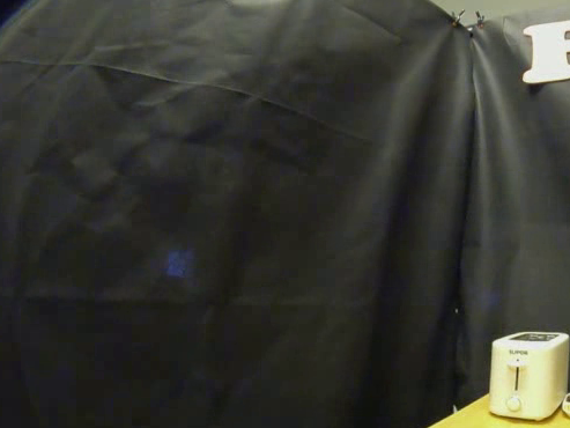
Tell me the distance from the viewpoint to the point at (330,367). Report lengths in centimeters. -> 59.7 centimeters.
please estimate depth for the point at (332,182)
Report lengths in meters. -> 0.674 meters.
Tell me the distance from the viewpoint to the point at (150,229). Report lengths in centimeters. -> 51.2 centimeters.
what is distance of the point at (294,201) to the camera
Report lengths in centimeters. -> 63.0 centimeters.
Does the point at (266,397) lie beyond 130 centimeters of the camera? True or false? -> False.
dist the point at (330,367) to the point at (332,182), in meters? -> 0.375 meters.
